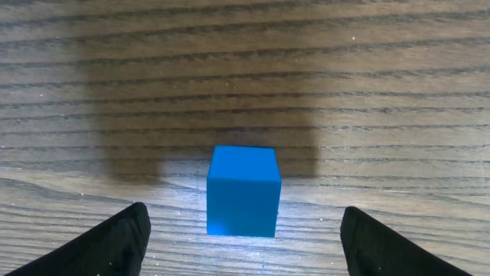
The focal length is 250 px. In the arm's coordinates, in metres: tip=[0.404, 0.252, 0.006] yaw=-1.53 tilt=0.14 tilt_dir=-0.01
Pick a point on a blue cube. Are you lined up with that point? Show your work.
Blue cube: pixel (243, 192)
Where the gripper would land: (244, 217)
Gap right in the picture ≈ 0.000 m
Gap up in the picture ≈ 0.015 m
Picture right, in the arm's axes = (cos(yaw), sin(yaw)) = (cos(-1.53), sin(-1.53)) = (0.041, -0.999)
Picture up, in the arm's axes = (-sin(yaw), cos(yaw)) = (0.999, 0.041)
Move = gap right × picture right + gap up × picture up = 0.000 × (0.041, -0.999) + 0.015 × (0.999, 0.041) = (0.015, 0.001) m
Target = tip + move = (0.404, 0.252) + (0.015, 0.001) = (0.419, 0.253) m
Distance to move = √(0.015² + 0.001²) = 0.015 m
Lined up (within 0.02 m)? 0.015 < 0.02, so yes
